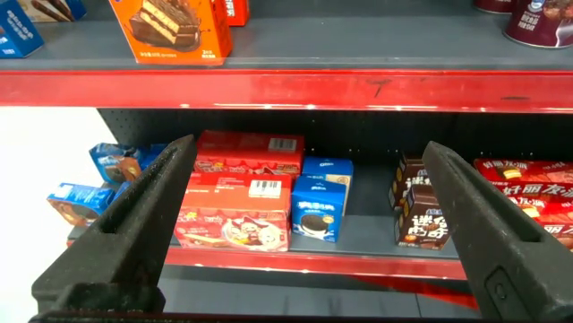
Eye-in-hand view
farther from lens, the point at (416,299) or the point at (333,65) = point at (416,299)
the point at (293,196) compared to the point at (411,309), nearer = point at (293,196)
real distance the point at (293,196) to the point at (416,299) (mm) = 689
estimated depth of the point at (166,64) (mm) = 319
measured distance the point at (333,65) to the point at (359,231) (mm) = 447
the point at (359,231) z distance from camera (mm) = 656
